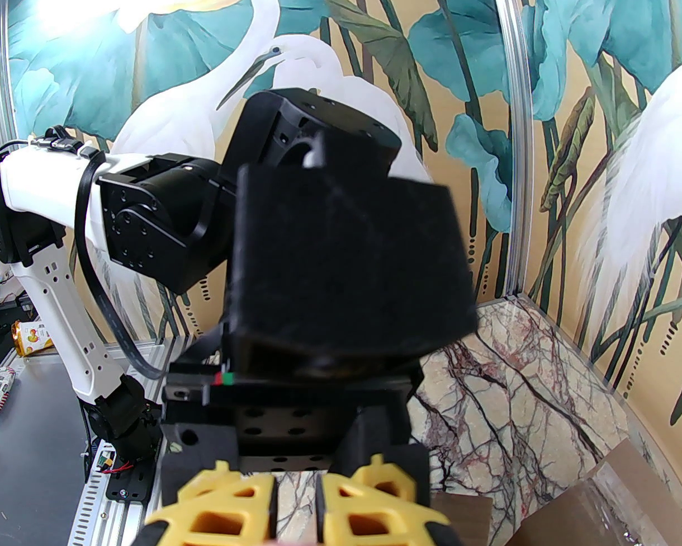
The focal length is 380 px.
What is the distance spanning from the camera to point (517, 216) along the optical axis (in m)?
0.732

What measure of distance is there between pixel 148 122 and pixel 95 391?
0.455 meters

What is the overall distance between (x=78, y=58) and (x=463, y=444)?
900 mm

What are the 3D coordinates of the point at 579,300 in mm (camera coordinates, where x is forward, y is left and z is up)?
(585, -450, -51)

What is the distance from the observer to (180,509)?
63mm

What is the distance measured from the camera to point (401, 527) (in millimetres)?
64

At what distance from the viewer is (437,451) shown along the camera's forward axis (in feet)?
1.466

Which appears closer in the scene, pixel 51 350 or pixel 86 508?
pixel 86 508

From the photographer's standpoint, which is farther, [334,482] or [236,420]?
[236,420]

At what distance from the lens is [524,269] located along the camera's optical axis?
2.525 feet

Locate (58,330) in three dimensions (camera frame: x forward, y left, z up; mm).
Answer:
(319, 306, -64)

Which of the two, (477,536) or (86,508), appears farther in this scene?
(86,508)

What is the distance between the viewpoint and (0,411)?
486mm

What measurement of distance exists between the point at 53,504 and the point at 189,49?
2.531 feet

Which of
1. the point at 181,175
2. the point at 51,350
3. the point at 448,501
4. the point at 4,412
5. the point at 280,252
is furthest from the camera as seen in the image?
the point at 51,350

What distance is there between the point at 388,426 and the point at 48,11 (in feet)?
2.793

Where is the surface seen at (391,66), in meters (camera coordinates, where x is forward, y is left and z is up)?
(0.581, -0.097, 0.360)

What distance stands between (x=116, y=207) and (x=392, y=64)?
569 mm

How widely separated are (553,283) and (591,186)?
228 mm

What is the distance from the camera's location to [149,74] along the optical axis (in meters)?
0.516

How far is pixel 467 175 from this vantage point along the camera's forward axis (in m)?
0.692

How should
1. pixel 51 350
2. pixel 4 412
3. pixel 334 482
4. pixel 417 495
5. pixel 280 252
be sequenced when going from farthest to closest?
pixel 51 350, pixel 4 412, pixel 417 495, pixel 334 482, pixel 280 252

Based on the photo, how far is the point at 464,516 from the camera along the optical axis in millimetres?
212
